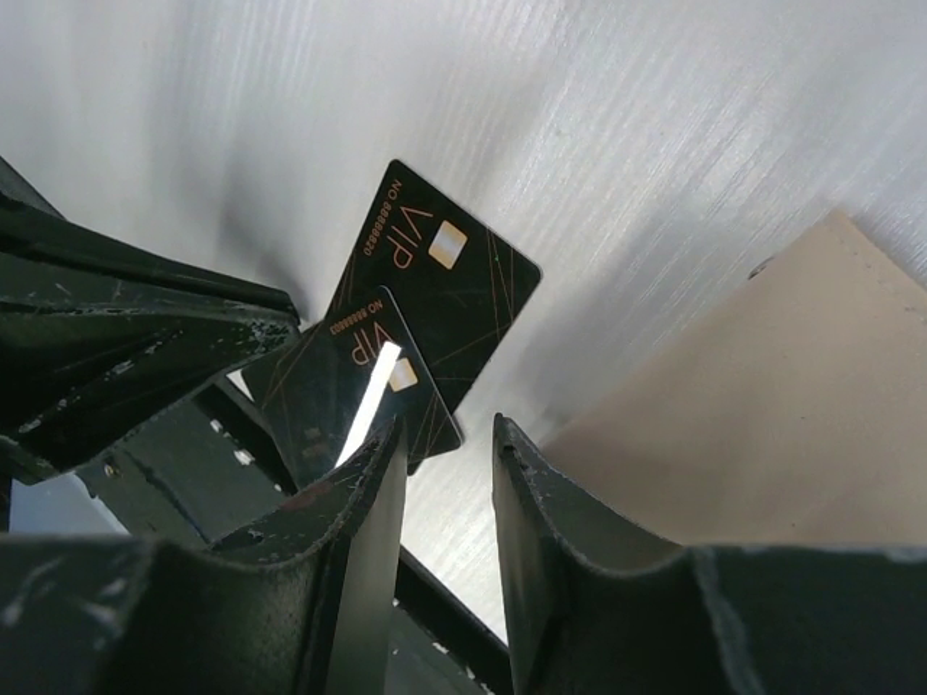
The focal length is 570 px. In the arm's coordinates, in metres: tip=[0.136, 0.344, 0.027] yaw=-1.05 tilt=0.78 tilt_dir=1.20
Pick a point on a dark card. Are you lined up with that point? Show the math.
Dark card: at (461, 285)
Where the gripper would land if lowered vertically: (482, 407)
Error right in the picture ≈ -0.007 m
Error up in the picture ≈ 0.035 m
Picture right, in the arm's axes = (cos(yaw), sin(yaw)) = (cos(-1.05), sin(-1.05)) = (0.498, -0.867)
Picture up, in the arm's axes = (-sin(yaw), cos(yaw)) = (0.867, 0.498)
Move = error right × picture right + error up × picture up = -0.007 × (0.498, -0.867) + 0.035 × (0.867, 0.498) = (0.027, 0.023) m
Target = tip + move = (0.136, 0.344) + (0.027, 0.023) = (0.163, 0.367) m
Distance to move = √(0.027² + 0.023²) = 0.035 m
Lined up (within 0.02 m)? 0.035 ≥ 0.02, so no
